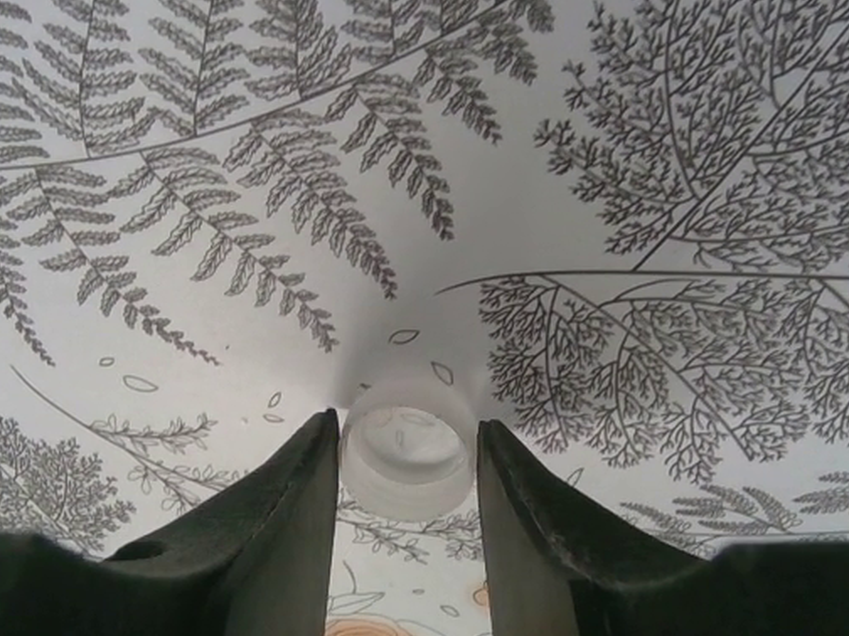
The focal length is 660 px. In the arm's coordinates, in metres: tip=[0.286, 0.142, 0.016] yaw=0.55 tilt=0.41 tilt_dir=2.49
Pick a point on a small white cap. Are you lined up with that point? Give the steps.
Small white cap: at (406, 451)
Going straight down, the gripper lands at: (412, 416)
Error right in the image ≈ -0.001 m
Error up in the image ≈ -0.010 m
Image right, in the arm's axes = (cos(yaw), sin(yaw)) = (cos(0.55), sin(0.55)) = (0.853, 0.523)
Image up, in the arm's axes = (-sin(yaw), cos(yaw)) = (-0.523, 0.853)
Move = error right * image right + error up * image up = -0.001 * (0.853, 0.523) + (-0.010) * (-0.523, 0.853) = (0.004, -0.009) m
New position = tip + move = (0.286, 0.142) + (0.004, -0.009) = (0.290, 0.133) m
Length of the move = sqrt(0.004^2 + (-0.009)^2) = 0.010 m
Lined up (within 0.02 m)? 0.010 < 0.02, so yes
